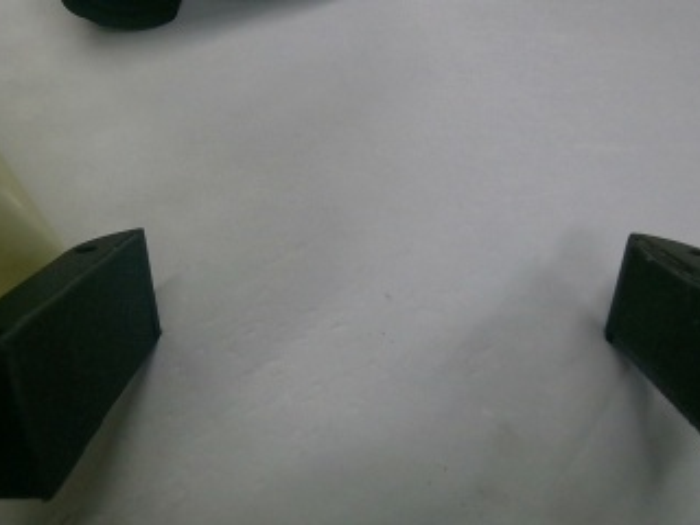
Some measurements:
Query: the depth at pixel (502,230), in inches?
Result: 4.2
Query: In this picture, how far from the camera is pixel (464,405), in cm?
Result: 9.0
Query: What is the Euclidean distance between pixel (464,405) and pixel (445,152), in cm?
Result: 5.9
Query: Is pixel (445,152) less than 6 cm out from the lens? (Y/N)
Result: N
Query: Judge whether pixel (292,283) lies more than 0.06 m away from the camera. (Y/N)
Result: Y
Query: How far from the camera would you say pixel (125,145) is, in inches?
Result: 4.5
